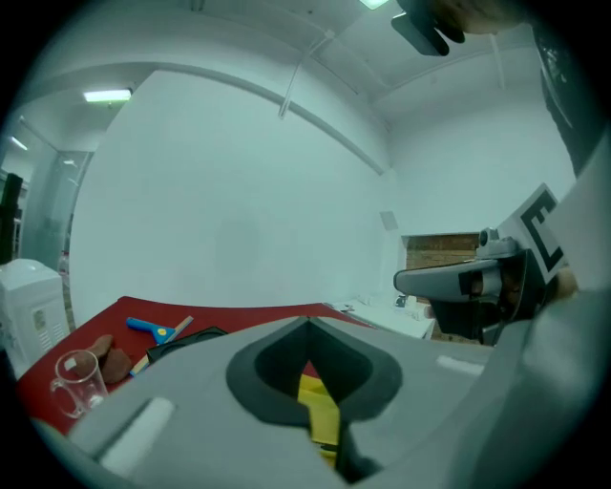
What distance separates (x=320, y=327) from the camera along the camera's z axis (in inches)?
3.36

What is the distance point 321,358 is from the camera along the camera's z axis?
82mm

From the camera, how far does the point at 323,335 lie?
0.082 m

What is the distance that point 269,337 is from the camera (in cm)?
7.2

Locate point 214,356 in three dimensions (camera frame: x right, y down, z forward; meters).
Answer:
(-0.042, 0.052, 0.049)

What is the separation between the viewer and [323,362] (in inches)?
3.18

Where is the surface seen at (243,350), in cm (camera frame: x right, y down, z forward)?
(-3.1, 5.2, 5.8)

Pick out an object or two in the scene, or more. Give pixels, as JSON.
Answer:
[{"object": "shallow black box", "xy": [187, 342]}, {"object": "clear glass cup", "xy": [76, 383]}]

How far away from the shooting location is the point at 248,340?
0.067 metres

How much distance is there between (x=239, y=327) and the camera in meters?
0.334

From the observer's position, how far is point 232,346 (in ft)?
0.197
